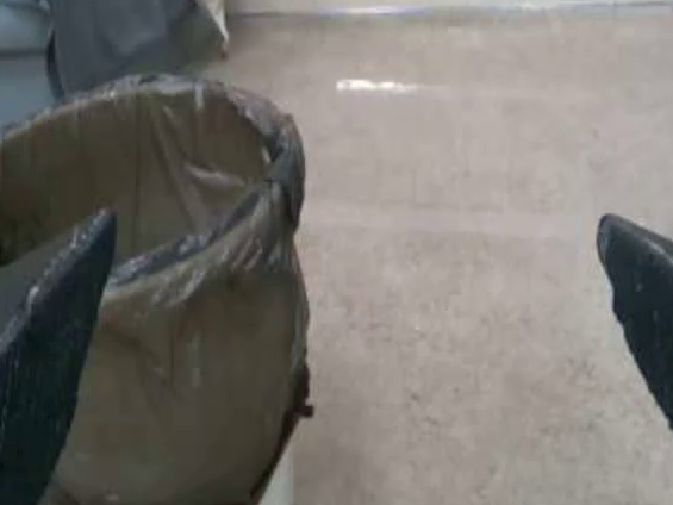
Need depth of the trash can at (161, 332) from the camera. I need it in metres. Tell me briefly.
0.294 m or so.

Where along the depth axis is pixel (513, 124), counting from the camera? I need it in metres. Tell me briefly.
Roughly 1.029 m from the viewpoint.

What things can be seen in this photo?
A trash can with a plastic liner, two dark gripper fingers, a pale floor and some grey material at the top left.

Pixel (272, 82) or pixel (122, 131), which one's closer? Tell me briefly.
Should be pixel (122, 131).

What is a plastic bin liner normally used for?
Holding rubbish and keeping the bin clean

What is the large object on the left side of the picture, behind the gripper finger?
It is a trash can lined with a plastic bag.

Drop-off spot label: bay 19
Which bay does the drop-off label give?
The label gives bay 19.

